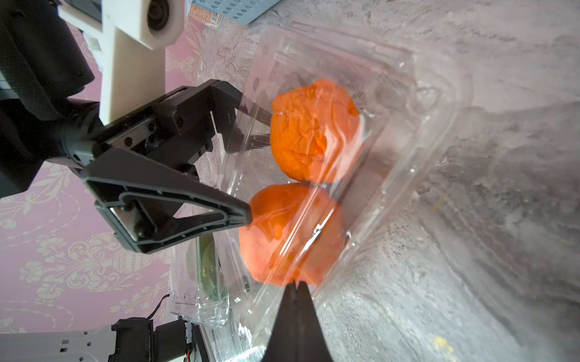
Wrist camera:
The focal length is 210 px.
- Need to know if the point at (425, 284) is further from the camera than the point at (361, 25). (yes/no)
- no
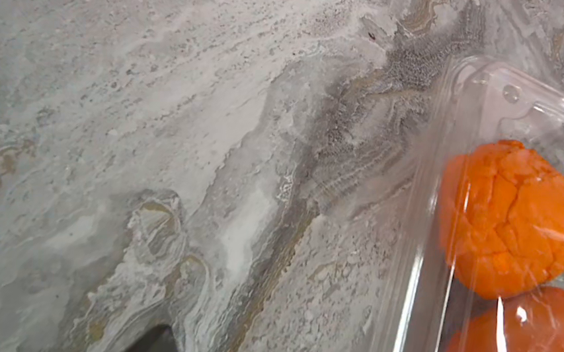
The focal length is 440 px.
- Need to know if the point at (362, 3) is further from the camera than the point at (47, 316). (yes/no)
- yes
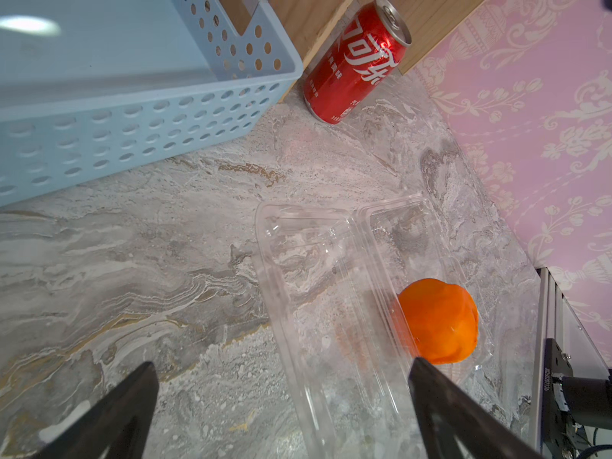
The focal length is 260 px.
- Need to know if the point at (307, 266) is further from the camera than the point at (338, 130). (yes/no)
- no
